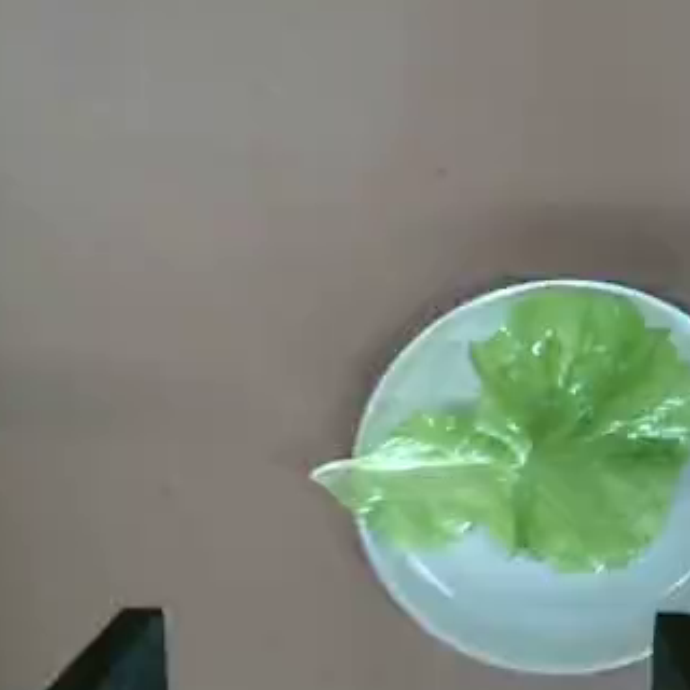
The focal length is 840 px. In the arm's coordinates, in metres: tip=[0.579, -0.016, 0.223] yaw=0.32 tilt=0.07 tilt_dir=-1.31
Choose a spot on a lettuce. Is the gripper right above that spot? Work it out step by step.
Lettuce: at (563, 430)
Spot straight below the gripper: (450, 372)
Gap right in the picture ≈ 0.051 m
Gap up in the picture ≈ -0.025 m
Picture right, in the arm's axes = (cos(yaw), sin(yaw)) = (cos(0.32), sin(0.32)) = (0.949, 0.315)
Picture up, in the arm's axes = (-sin(yaw), cos(yaw)) = (-0.315, 0.949)
Move = gap right · picture right + gap up · picture up = 0.051 · (0.949, 0.315) + (-0.025) · (-0.315, 0.949) = (0.056, -0.008) m
Target = tip + move = (0.579, -0.016) + (0.056, -0.008) = (0.635, -0.024) m
Distance to move = √(0.056² + (-0.008)²) = 0.057 m
Lined up (within 0.02 m)? 0.057 ≥ 0.02, so no
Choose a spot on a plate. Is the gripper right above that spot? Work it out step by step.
Plate: at (563, 624)
Spot straight below the gripper: (450, 372)
Gap right in the picture ≈ 0.053 m
Gap up in the picture ≈ -0.123 m
Picture right, in the arm's axes = (cos(yaw), sin(yaw)) = (cos(0.32), sin(0.32)) = (0.949, 0.315)
Picture up, in the arm's axes = (-sin(yaw), cos(yaw)) = (-0.315, 0.949)
Move = gap right · picture right + gap up · picture up = 0.053 · (0.949, 0.315) + (-0.123) · (-0.315, 0.949) = (0.089, -0.100) m
Target = tip + move = (0.579, -0.016) + (0.089, -0.100) = (0.668, -0.116) m
Distance to move = √(0.089² + (-0.100)²) = 0.134 m
Lined up (within 0.02 m)? 0.134 ≥ 0.02, so no
